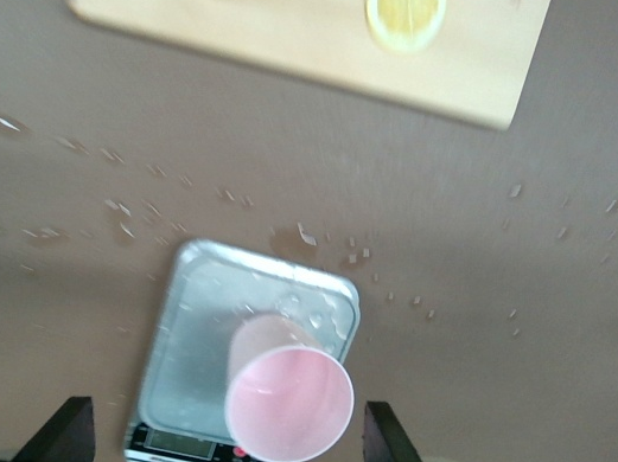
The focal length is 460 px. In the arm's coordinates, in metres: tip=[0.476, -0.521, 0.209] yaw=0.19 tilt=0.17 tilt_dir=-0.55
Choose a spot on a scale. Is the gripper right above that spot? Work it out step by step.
Scale: pixel (222, 286)
Where the gripper would land: (214, 291)
Error right in the picture ≈ 0.007 m
Error up in the picture ≈ 0.003 m
Picture right, in the arm's axes = (cos(yaw), sin(yaw)) = (cos(0.19), sin(0.19)) = (0.982, 0.189)
Picture up, in the arm's axes = (-sin(yaw), cos(yaw)) = (-0.189, 0.982)
Move = error right × picture right + error up × picture up = 0.007 × (0.982, 0.189) + 0.003 × (-0.189, 0.982) = (0.006, 0.004) m
Target = tip + move = (0.476, -0.521) + (0.006, 0.004) = (0.482, -0.517) m
Length of the move = √(0.006² + 0.004²) = 0.007 m
Lined up (within 0.02 m)? 0.007 < 0.02, so yes
